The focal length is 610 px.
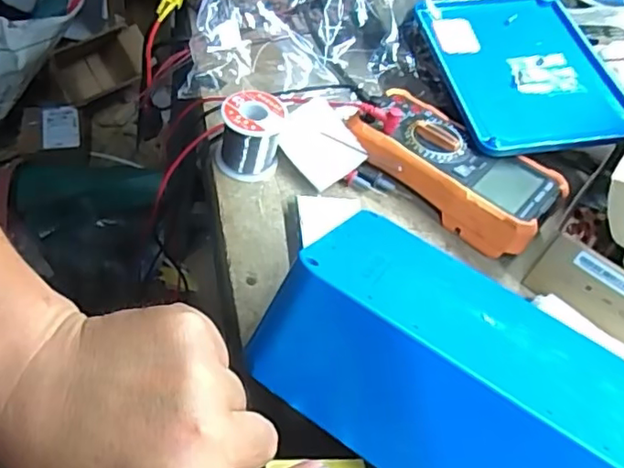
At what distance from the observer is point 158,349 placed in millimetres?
244

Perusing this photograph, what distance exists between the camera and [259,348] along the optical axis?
1.050ft

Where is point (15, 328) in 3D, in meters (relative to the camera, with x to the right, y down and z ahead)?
(-0.125, 0.039, 0.244)

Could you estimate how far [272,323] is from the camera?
315mm

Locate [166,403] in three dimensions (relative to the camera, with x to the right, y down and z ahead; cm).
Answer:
(-5.7, 6.4, 23.1)

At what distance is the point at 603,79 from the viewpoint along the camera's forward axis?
1.897 feet

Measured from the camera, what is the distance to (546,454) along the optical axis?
283 millimetres

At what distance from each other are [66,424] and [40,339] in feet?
0.127

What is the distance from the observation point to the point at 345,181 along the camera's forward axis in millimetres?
521

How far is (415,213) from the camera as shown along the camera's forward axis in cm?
52.2

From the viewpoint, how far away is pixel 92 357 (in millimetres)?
242

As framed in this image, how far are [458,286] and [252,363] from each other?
13.1 cm

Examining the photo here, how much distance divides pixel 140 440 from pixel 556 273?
0.344 meters

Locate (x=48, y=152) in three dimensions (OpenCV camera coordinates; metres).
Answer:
(-0.586, -0.181, 1.267)

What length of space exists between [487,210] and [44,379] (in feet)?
1.147

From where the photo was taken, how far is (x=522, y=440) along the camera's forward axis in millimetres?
286

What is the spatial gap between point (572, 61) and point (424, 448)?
428 millimetres
